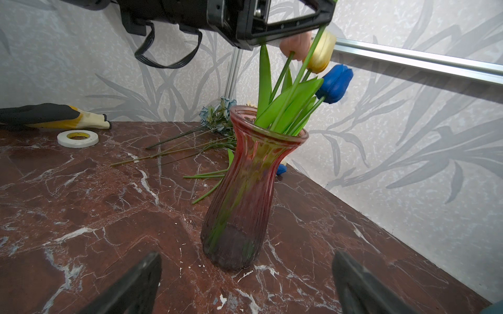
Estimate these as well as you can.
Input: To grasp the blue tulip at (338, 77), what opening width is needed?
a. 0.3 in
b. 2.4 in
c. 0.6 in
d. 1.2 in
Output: d
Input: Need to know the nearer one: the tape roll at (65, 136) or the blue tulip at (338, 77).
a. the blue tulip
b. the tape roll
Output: a
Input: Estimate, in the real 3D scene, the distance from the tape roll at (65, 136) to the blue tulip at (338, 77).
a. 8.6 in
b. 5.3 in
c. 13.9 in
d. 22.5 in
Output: d
